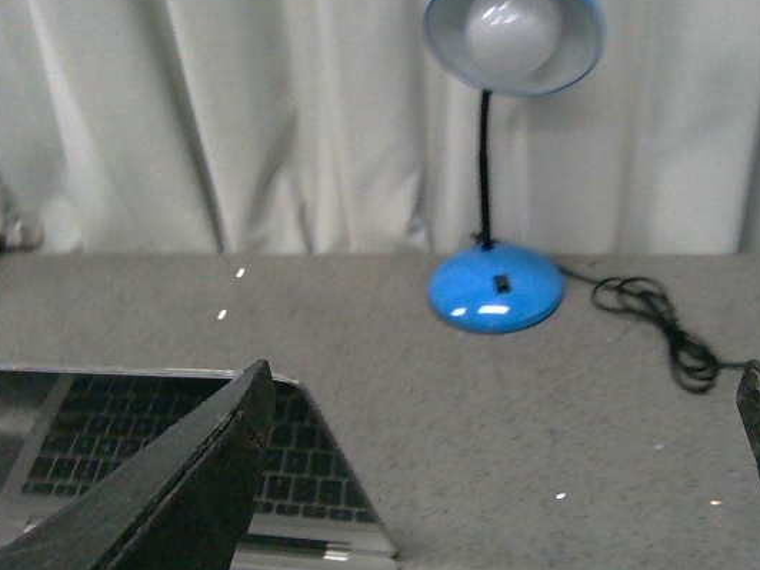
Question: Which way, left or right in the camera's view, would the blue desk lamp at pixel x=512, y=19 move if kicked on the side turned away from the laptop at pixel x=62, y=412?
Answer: left

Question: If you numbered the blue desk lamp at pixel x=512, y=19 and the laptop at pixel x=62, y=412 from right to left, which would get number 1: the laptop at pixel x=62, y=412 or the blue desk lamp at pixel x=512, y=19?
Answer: the blue desk lamp

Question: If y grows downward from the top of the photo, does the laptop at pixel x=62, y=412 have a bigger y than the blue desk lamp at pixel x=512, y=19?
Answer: yes

